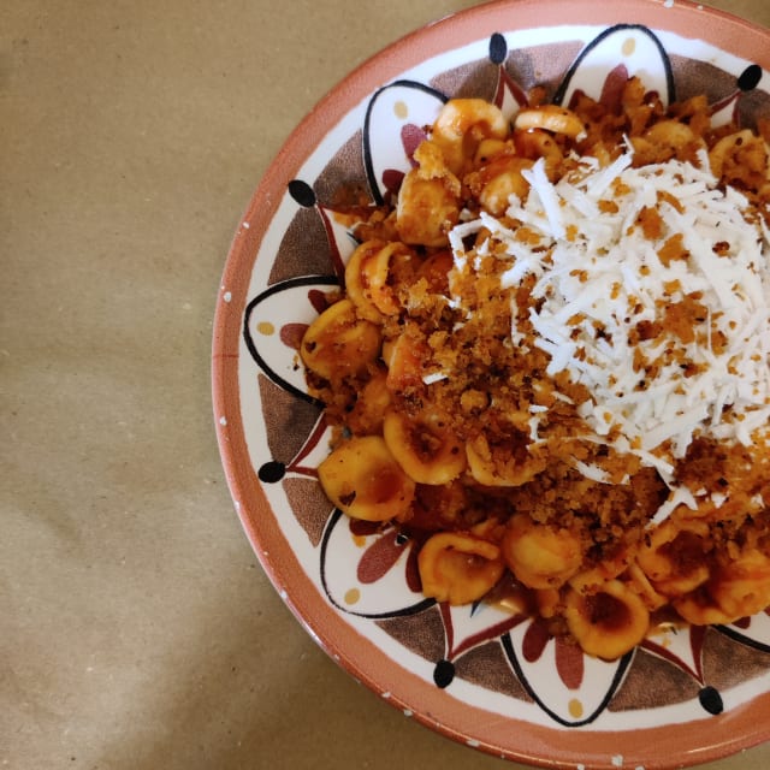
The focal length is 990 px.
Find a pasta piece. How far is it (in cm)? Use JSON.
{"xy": [427, 200], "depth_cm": 25.2}
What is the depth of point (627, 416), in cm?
24.2
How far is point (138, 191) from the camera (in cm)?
29.8
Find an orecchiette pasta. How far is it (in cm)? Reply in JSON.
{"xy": [366, 480], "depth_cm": 25.0}
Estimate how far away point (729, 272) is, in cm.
23.9
